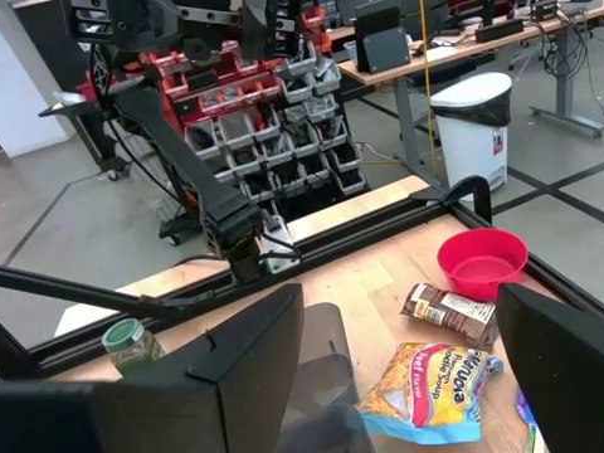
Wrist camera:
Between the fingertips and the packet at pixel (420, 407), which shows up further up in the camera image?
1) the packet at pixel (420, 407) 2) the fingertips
2
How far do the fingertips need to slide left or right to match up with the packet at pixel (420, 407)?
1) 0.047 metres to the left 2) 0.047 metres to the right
2
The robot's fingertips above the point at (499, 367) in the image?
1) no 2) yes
2
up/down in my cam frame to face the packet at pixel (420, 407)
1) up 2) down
2
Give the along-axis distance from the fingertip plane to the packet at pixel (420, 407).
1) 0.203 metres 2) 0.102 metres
1
